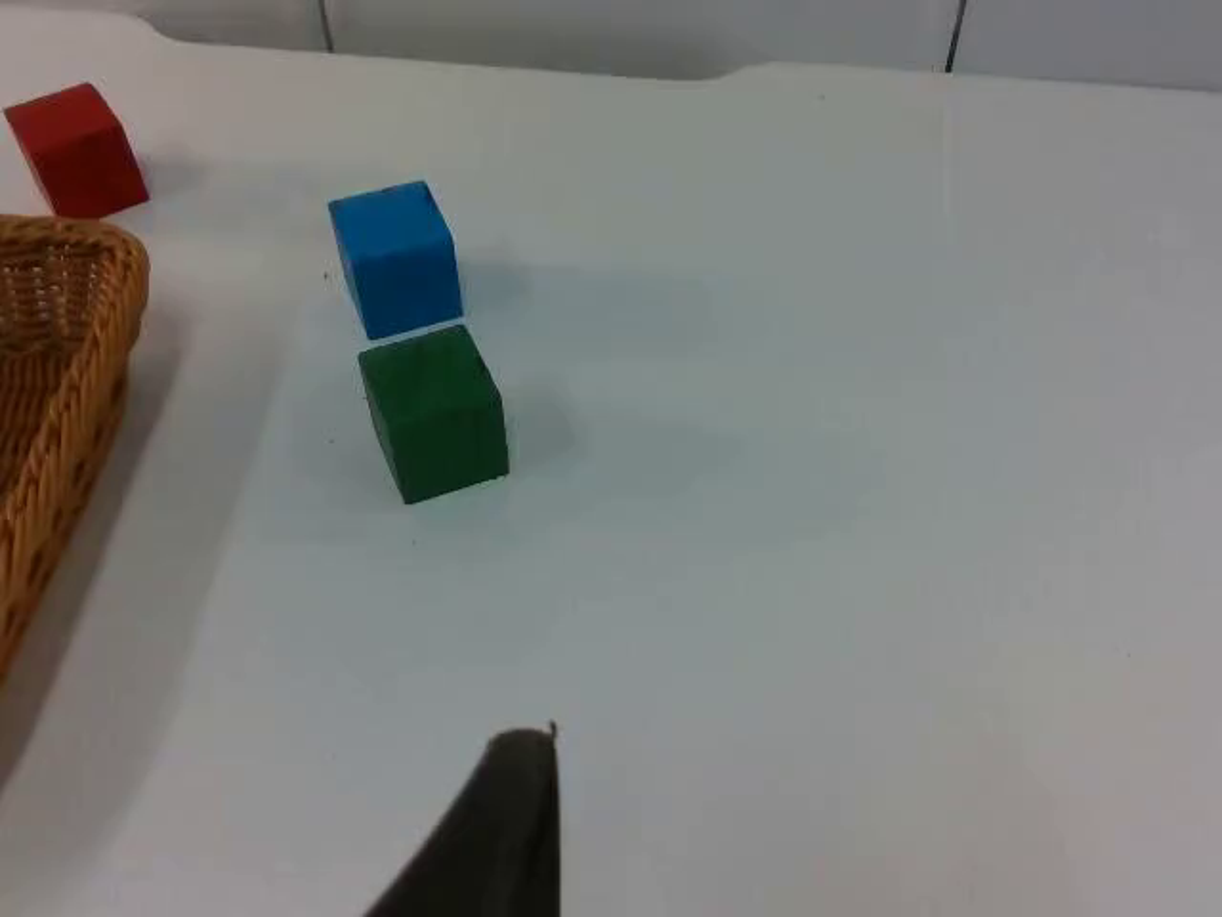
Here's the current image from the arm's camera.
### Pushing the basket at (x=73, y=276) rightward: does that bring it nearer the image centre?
Yes.

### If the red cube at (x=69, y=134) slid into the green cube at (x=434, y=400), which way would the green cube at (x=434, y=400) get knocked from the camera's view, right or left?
Right.

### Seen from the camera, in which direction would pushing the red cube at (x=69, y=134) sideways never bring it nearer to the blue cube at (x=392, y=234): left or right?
Left.

